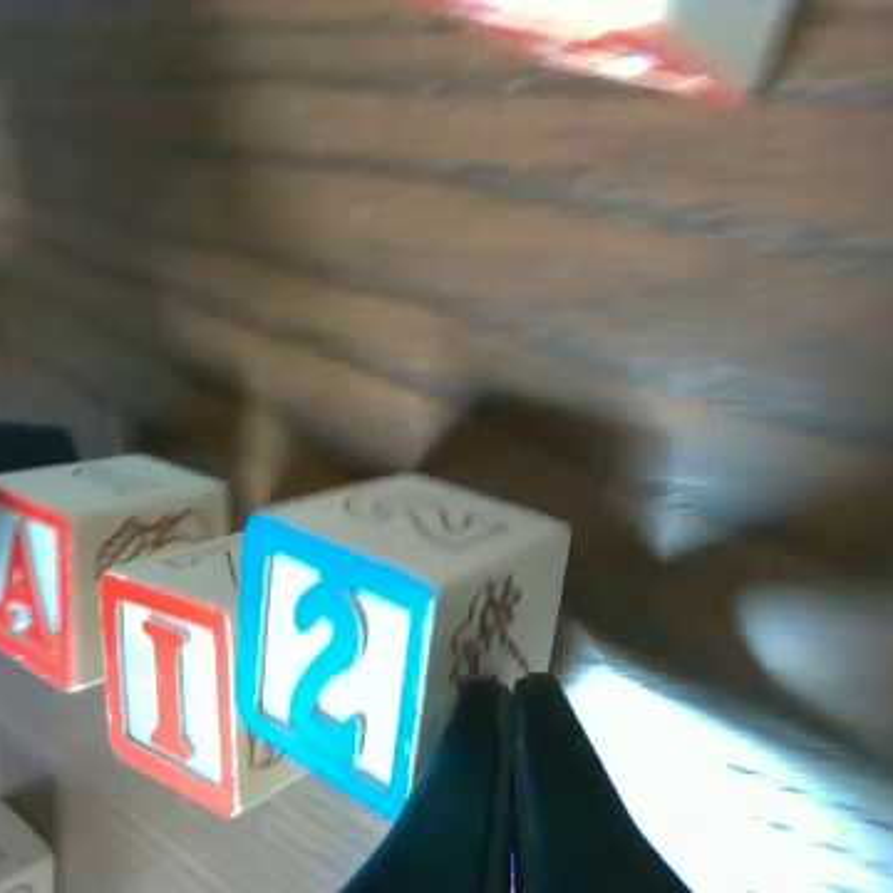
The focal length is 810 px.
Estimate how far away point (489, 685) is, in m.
0.090
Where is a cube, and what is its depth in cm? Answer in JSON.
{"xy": [169, 596], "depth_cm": 10.7}
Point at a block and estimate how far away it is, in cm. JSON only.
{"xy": [400, 591], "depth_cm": 8.4}
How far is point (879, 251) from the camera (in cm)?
8.3
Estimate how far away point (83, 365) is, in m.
0.167
